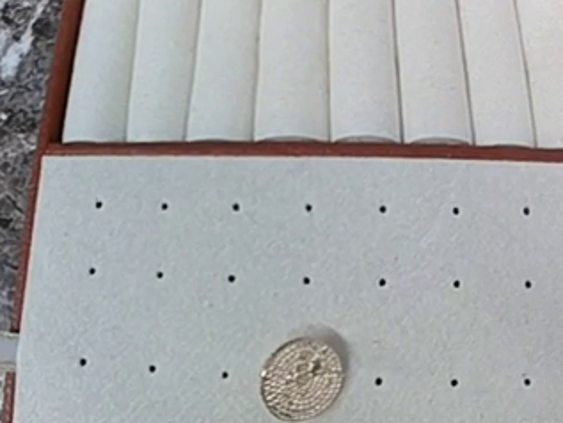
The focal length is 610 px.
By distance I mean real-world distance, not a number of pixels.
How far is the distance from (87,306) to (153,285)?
0.014 m

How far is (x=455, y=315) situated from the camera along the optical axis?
111 mm

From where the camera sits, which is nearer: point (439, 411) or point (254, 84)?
point (439, 411)

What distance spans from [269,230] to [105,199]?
0.035 meters

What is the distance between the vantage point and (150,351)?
0.375 feet

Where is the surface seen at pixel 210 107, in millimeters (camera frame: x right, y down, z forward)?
(-15, -22, 129)

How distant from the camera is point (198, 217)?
121 millimetres

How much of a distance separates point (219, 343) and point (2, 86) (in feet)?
0.339

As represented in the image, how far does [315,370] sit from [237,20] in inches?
3.10

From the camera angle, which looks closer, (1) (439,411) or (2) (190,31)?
(1) (439,411)

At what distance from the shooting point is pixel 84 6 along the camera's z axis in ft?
0.458

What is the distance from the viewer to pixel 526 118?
0.122m

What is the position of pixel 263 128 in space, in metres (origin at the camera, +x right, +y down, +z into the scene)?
(-0.004, -0.017, 0.126)

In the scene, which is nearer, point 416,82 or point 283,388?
point 283,388

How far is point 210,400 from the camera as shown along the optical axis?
111mm

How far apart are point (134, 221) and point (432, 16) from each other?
0.079 metres

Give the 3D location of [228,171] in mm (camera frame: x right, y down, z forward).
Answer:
(-11, -8, 123)

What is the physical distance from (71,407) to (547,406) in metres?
0.093

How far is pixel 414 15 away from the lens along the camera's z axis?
0.426 feet

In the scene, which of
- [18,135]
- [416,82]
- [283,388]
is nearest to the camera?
[283,388]

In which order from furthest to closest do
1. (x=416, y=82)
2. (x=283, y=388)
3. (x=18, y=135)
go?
(x=18, y=135) → (x=416, y=82) → (x=283, y=388)

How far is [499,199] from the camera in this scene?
0.116m

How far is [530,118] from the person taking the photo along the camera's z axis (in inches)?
4.83
